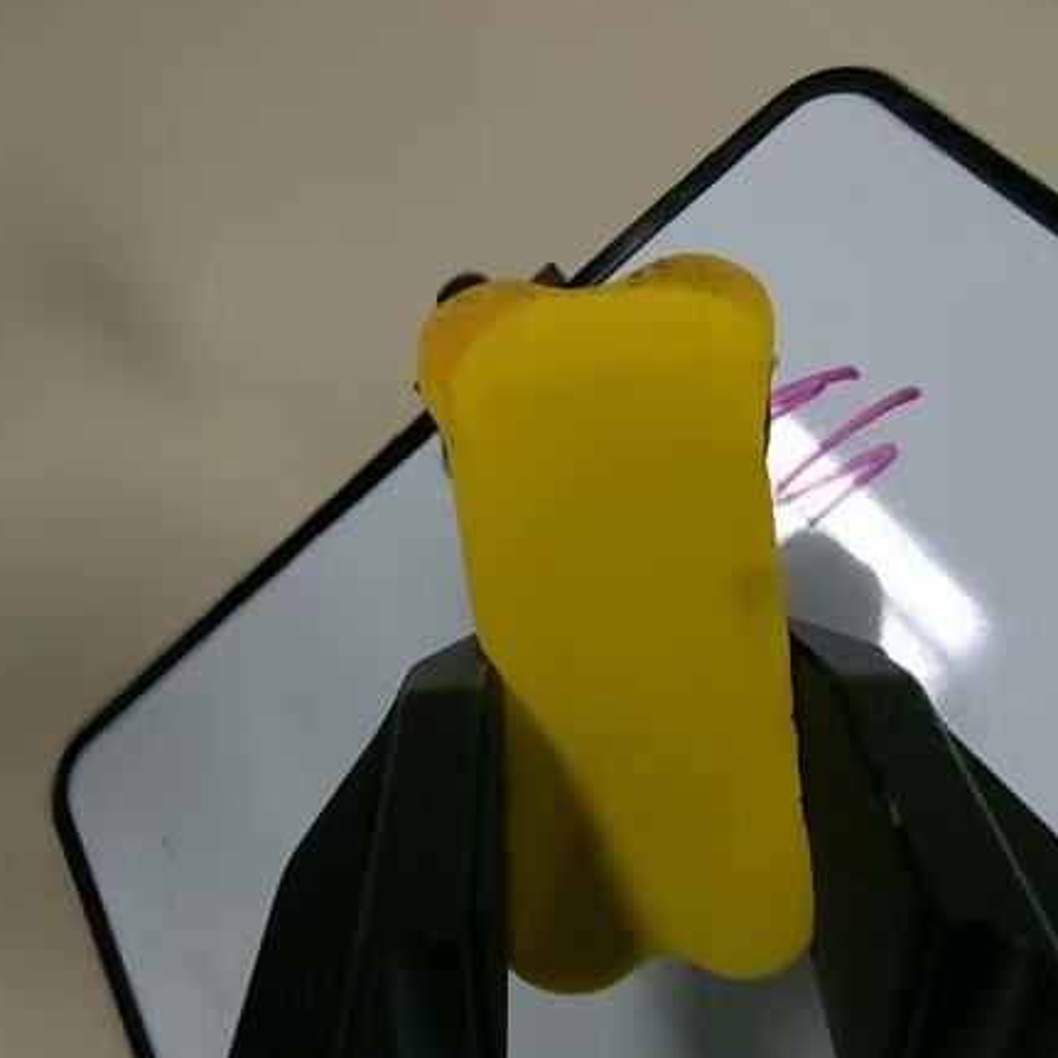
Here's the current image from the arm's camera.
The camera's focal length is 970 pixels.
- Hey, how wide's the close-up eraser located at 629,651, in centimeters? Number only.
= 3
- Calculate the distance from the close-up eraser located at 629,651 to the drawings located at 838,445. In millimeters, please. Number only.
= 75
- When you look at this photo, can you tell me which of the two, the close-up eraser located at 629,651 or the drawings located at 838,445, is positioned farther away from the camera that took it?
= drawings
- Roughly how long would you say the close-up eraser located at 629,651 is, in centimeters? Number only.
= 6
